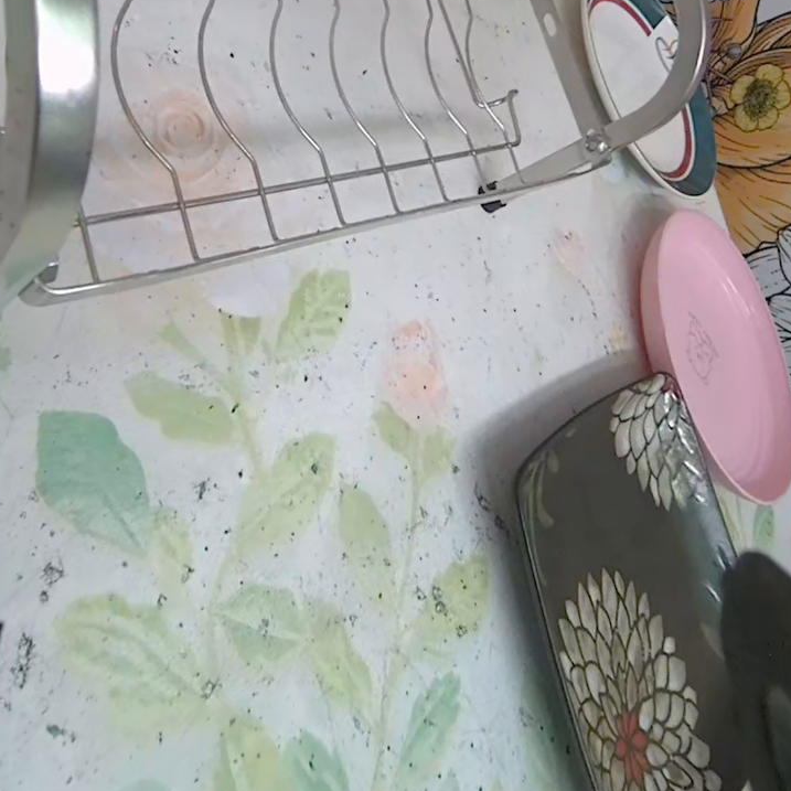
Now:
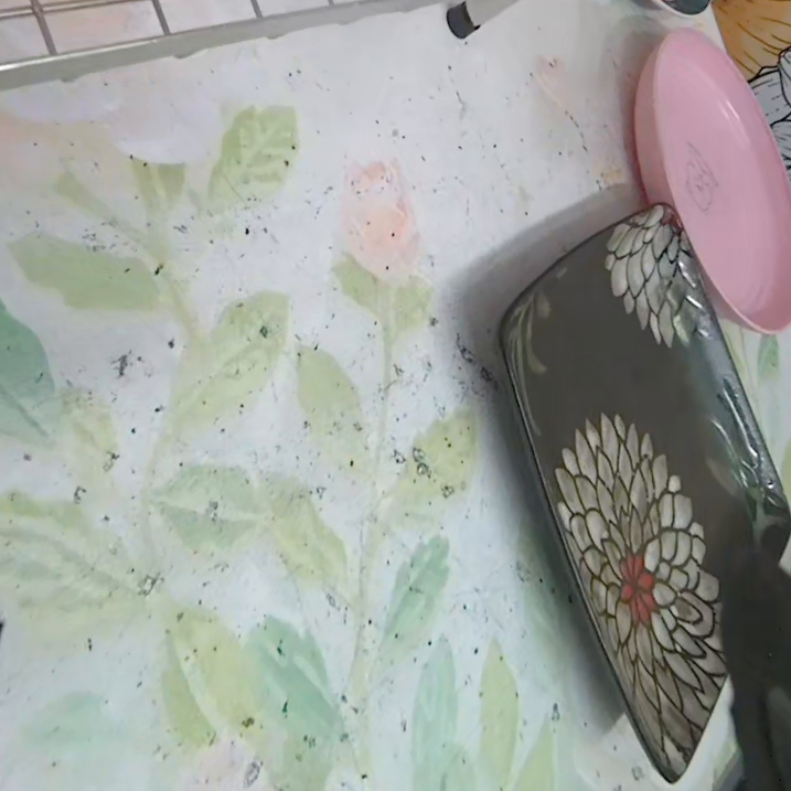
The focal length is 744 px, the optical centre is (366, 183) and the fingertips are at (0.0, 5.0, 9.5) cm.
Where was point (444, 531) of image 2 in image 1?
[456, 668]
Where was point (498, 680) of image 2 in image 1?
out of view
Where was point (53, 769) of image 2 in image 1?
out of view
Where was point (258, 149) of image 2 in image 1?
[318, 306]
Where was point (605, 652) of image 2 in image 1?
out of view
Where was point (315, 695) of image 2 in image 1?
out of view
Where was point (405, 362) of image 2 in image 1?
[430, 505]
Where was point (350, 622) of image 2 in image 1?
[371, 746]
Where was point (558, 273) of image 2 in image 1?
[568, 432]
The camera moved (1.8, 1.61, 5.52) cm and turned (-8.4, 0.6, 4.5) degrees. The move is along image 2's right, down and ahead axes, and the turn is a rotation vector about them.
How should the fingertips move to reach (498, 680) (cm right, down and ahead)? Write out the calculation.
In image 1: out of view, so can't triangulate
Depth ~ 28.7 cm
Right of the camera ~ 5.1 cm
Down from the camera ~ 18.0 cm
Offset = (right, down, depth) - fingertips = (5.1, 18.0, 28.7) - (0.0, 5.0, 9.5) = (5.1, 13.0, 19.2) cm
Between the fingers? no
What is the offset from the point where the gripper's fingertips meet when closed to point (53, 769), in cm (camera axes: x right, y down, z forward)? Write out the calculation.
In image 1: out of view, so can't triangulate
Depth ~ 18.5 cm
Right of the camera ~ -7.8 cm
Down from the camera ~ 13.7 cm
Offset = (right, down, depth) - fingertips = (-7.8, 13.7, 18.5) - (0.0, 5.0, 9.5) = (-7.8, 8.7, 9.0) cm
Between the fingers? no
